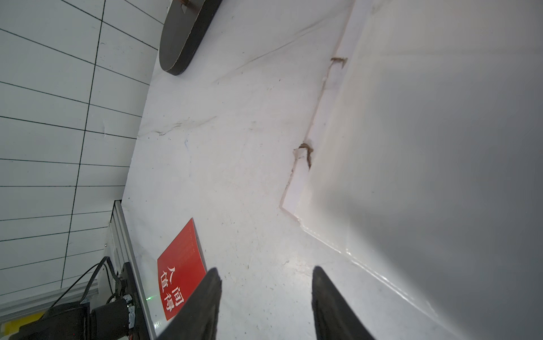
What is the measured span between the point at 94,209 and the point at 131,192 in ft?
0.537

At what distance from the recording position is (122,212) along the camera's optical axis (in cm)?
53.1

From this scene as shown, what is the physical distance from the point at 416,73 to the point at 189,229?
0.941 ft

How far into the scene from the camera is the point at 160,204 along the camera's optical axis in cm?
35.3

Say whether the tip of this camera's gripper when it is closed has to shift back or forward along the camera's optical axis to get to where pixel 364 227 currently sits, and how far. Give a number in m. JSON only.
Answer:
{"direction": "forward", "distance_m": 0.028}

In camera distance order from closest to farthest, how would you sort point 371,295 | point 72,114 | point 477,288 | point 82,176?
point 477,288
point 371,295
point 72,114
point 82,176

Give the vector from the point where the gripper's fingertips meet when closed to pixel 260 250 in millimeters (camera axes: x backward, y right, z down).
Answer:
(-91, -5, 22)

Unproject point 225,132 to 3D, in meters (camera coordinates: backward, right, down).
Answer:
(-0.238, -0.049, -0.044)

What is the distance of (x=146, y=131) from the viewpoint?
43.7 cm

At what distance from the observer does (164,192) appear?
13.51 inches

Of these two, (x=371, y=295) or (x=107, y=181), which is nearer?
(x=371, y=295)

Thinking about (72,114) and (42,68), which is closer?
(42,68)

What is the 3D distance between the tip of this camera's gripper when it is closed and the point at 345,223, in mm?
68

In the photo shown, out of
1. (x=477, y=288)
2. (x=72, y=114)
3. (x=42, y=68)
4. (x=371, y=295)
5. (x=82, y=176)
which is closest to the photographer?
(x=477, y=288)

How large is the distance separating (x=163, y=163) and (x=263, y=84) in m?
0.253

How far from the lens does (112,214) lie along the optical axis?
562mm

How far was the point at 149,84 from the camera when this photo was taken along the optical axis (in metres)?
0.489

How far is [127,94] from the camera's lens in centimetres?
46.9

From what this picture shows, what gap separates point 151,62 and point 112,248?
0.477 m

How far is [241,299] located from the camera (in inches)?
7.78

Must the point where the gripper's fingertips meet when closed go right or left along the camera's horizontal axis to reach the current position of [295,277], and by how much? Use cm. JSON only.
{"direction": "right", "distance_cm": 2.6}

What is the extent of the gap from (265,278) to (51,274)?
2.362 ft

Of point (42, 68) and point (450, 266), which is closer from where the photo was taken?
point (450, 266)

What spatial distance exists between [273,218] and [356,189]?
79mm

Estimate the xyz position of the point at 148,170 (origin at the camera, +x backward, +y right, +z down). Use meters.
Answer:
(-0.406, -0.246, 0.002)

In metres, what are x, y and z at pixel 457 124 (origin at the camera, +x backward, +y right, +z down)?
(-0.099, 0.101, -0.022)

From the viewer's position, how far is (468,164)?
0.312 feet
